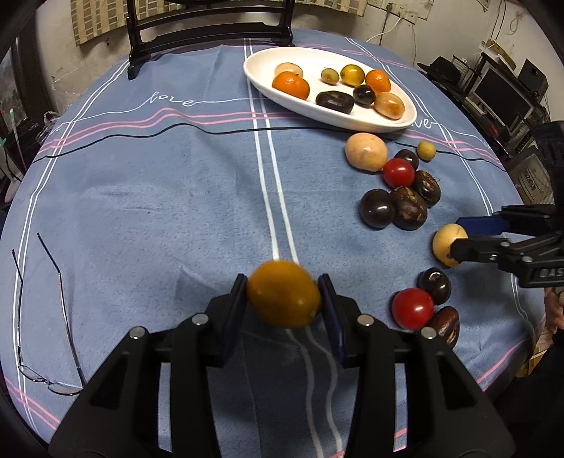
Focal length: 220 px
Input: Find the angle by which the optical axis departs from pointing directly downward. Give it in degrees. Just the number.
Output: 29
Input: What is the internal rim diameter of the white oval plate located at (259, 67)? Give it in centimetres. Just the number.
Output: 24
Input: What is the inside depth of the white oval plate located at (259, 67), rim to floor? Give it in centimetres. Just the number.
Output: 3
